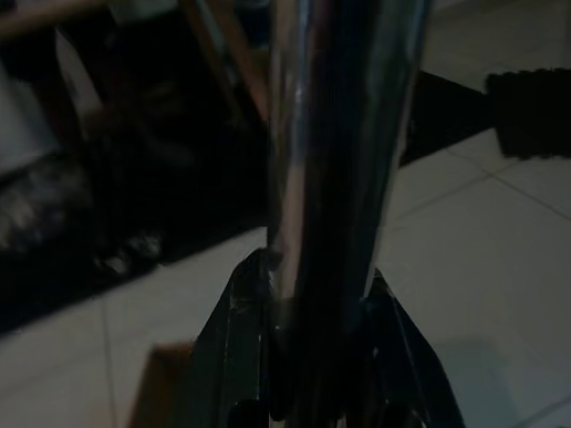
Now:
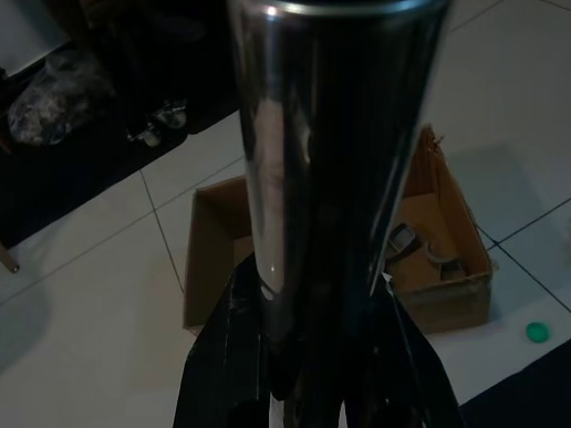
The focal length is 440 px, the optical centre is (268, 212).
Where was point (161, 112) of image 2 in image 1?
[135, 240]
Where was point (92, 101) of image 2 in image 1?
[70, 212]
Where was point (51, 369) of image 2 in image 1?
out of view
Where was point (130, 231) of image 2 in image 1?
[75, 368]
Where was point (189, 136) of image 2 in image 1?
[160, 266]
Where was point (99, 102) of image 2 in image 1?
[76, 215]
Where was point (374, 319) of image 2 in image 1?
on the gripper
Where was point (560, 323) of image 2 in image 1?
out of view
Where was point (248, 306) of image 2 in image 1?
on the gripper
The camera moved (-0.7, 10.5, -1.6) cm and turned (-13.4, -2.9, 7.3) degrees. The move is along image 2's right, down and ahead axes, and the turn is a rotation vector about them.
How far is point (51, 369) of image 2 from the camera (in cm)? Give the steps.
Match in image 1: out of view, so can't triangulate
Estimated depth: about 82.8 cm
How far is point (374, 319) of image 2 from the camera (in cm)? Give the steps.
Match in image 1: it moves with the camera, so can't triangulate
Estimated depth: about 7.0 cm
